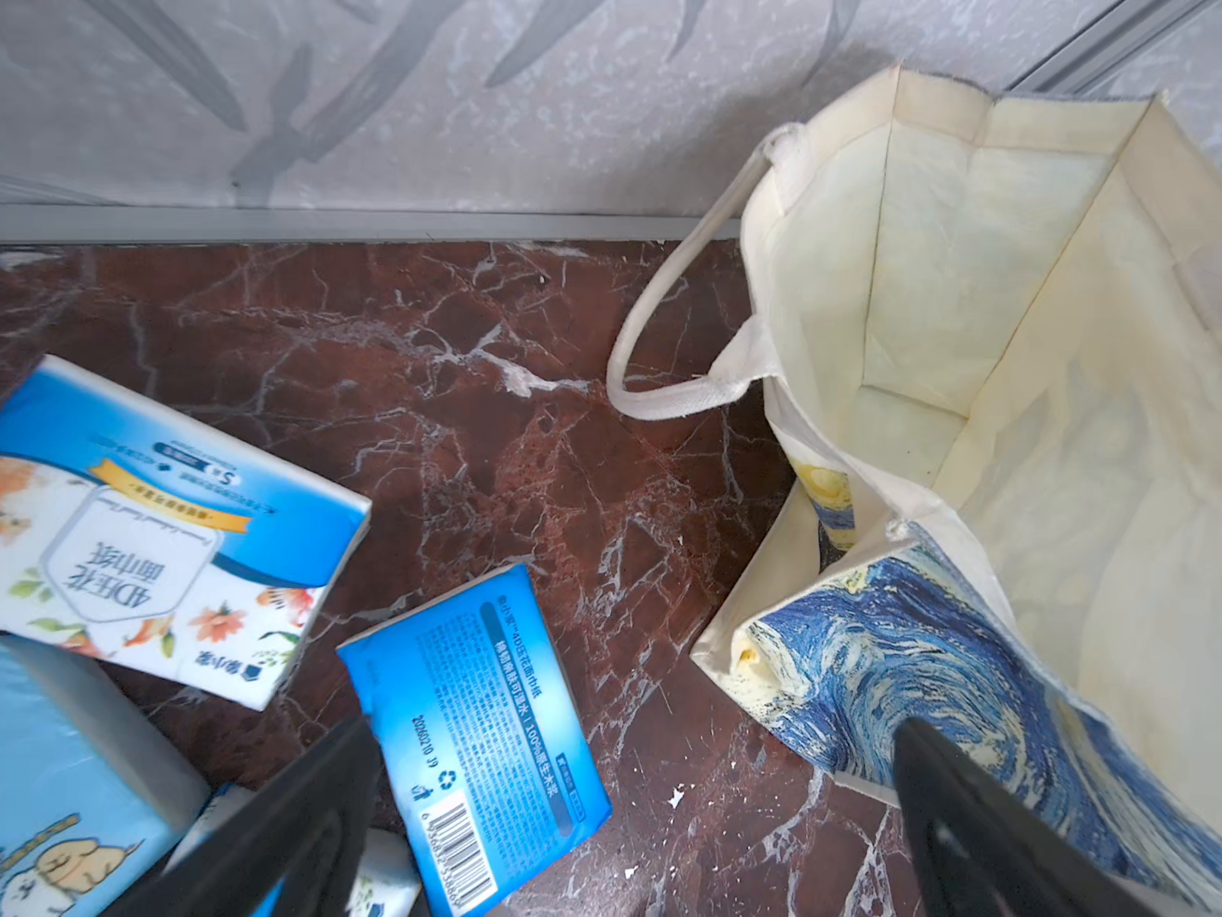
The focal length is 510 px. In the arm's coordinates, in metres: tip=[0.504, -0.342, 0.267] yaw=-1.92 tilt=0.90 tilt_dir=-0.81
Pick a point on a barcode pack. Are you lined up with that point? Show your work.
Barcode pack: at (473, 730)
Spot straight below the gripper: (457, 676)
Offset right in the picture ≈ 0.009 m
Offset up in the picture ≈ -0.022 m
Picture right, in the arm's axes = (cos(yaw), sin(yaw)) = (cos(-1.92), sin(-1.92)) = (-0.342, -0.940)
Picture up, in the arm's axes = (-sin(yaw), cos(yaw)) = (0.940, -0.342)
Move = offset right · picture right + offset up · picture up = 0.009 · (-0.342, -0.940) + (-0.022) · (0.940, -0.342) = (-0.024, -0.001) m
Goal = tip + move = (0.504, -0.342) + (-0.024, -0.001) = (0.480, -0.343) m
Distance to move = √((-0.024)² + (-0.001)²) = 0.024 m
Lined up (within 0.02 m)? 0.024 ≥ 0.02, so no
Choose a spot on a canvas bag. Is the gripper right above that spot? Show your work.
Canvas bag: at (1020, 318)
Spot straight below the gripper: (457, 676)
Offset right in the picture ≈ 0.370 m
Offset up in the picture ≈ 0.231 m
Picture right, in the arm's axes = (cos(yaw), sin(yaw)) = (cos(-1.92), sin(-1.92)) = (-0.342, -0.940)
Picture up, in the arm's axes = (-sin(yaw), cos(yaw)) = (0.940, -0.342)
Move = offset right · picture right + offset up · picture up = 0.370 · (-0.342, -0.940) + 0.231 · (0.940, -0.342) = (0.091, -0.427) m
Goal = tip + move = (0.504, -0.342) + (0.091, -0.427) = (0.595, -0.769) m
Distance to move = √(0.091² + (-0.427)²) = 0.437 m
Lined up (within 0.02 m)? 0.437 ≥ 0.02, so no
